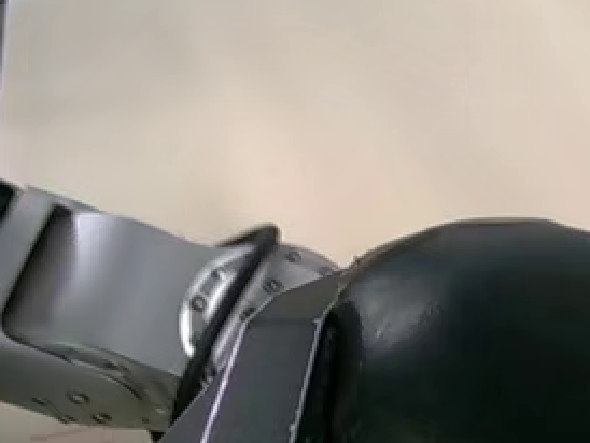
What's the camera's distance to the black handle located at (522, 418)?
1: 16 mm
2: 8 mm
3: 63 mm
4: 32 mm
3
What's the camera's distance to the spot at pixel (173, 366)?
1: 254 mm
2: 389 mm
1
In three-dimensional space, how far apart are the spot at pixel (113, 424) and the black handle located at (522, 418)?
1: 150 mm
2: 218 mm
3: 72 mm
4: 104 mm
2
Please tell me the depth of the spot at pixel (100, 396) as seen from the camera.
1: 255 mm
2: 496 mm
3: 964 mm
4: 131 mm
1
Find the distance between the spot at pixel (289, 276) and the camera.
1: 139 mm
2: 74 mm
3: 262 mm
3
farther from camera: the spot at pixel (113, 424) or the spot at pixel (319, 287)?
1: the spot at pixel (113, 424)
2: the spot at pixel (319, 287)
1
Looking at this photo, what's the depth of the spot at pixel (147, 338)?
1: 925 mm
2: 393 mm
3: 603 mm
4: 256 mm
4
Estimate how far the spot at pixel (100, 396) lies from the spot at pixel (319, 287) in the physical scene.
1: 47 mm
2: 187 mm
3: 94 mm
4: 24 mm
2
